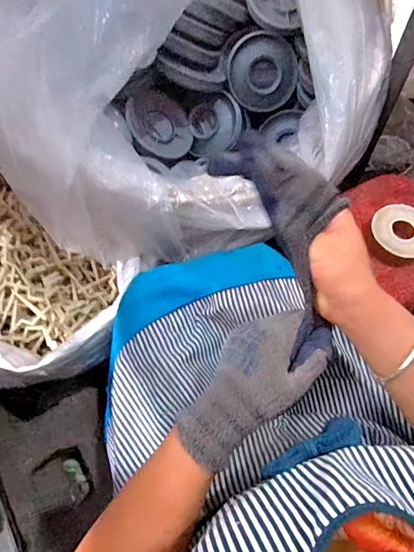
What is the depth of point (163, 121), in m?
0.766
